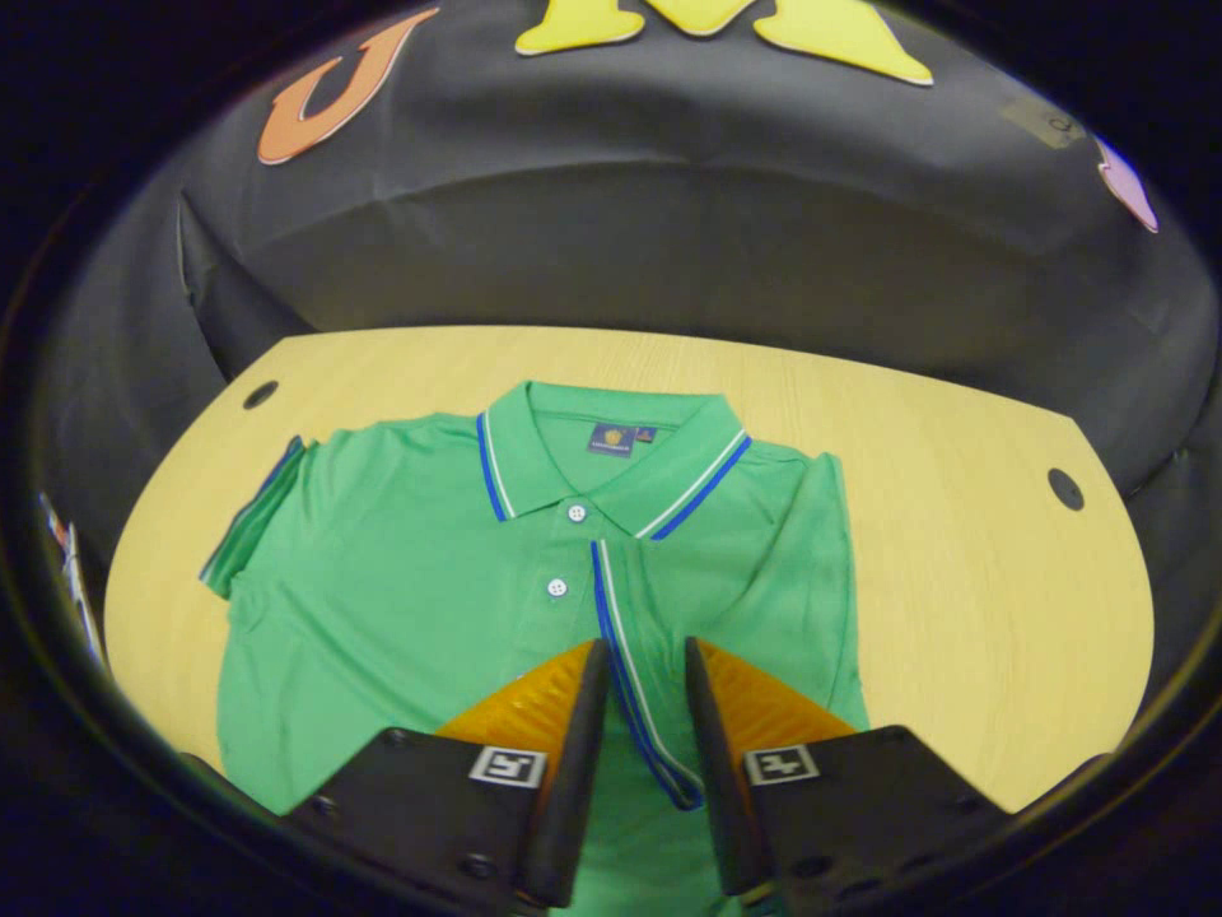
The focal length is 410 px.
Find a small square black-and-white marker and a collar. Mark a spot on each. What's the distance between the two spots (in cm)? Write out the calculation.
Small square black-and-white marker: pixel (777, 766), depth ≈ 5.9 cm
Collar: pixel (653, 494), depth ≈ 23.0 cm
Gap across the image ≈ 5.7 cm
Depth gap = 23.0 - 5.9 = 17.1 cm
Total distance = sqrt(gap across the image^2 + depth gap^2) = sqrt(5.7^2 + 17.1^2) = 18.0 cm
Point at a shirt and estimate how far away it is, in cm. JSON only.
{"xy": [449, 543], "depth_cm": 20.6}
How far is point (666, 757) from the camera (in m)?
0.12
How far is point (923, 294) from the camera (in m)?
0.28
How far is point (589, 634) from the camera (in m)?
0.17
